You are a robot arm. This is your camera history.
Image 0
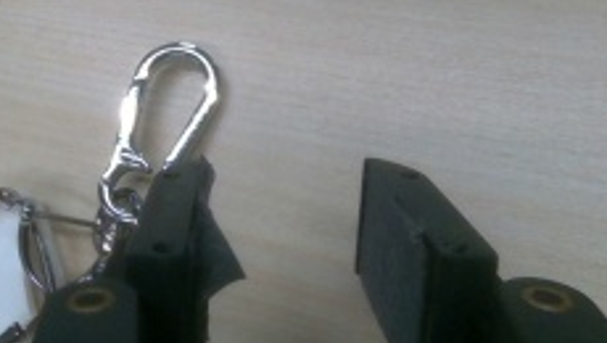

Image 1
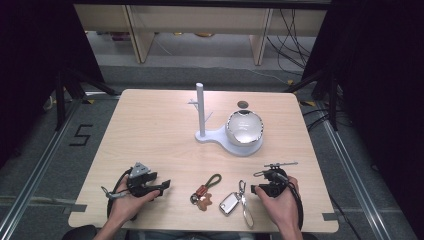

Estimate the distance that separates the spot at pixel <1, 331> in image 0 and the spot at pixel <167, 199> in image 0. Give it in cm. 7.3 centimeters.
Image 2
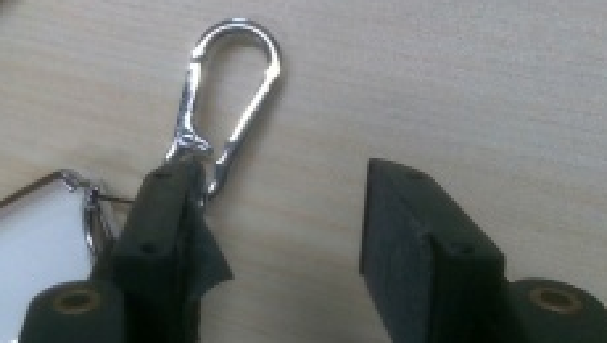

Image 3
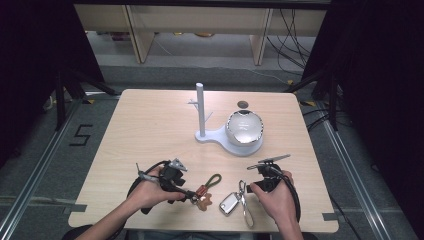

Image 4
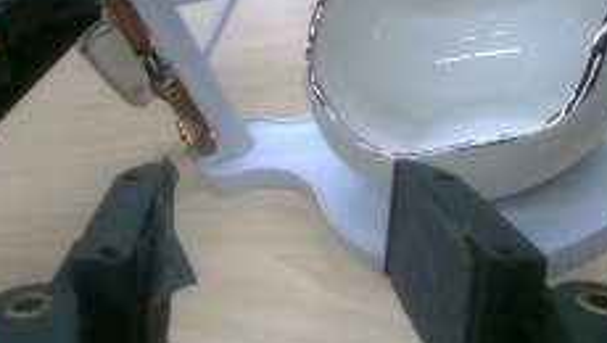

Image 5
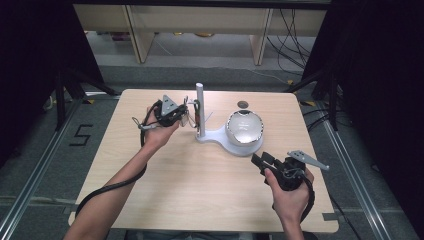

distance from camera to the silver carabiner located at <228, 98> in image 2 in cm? 14.5 centimeters.
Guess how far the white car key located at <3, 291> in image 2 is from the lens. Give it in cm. 14.1 centimeters.
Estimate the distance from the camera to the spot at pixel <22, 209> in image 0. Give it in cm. 13.6 centimeters.
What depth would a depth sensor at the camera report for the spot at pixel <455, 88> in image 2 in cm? 13.6 centimeters.
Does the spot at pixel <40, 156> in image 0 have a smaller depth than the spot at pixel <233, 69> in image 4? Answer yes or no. Yes.
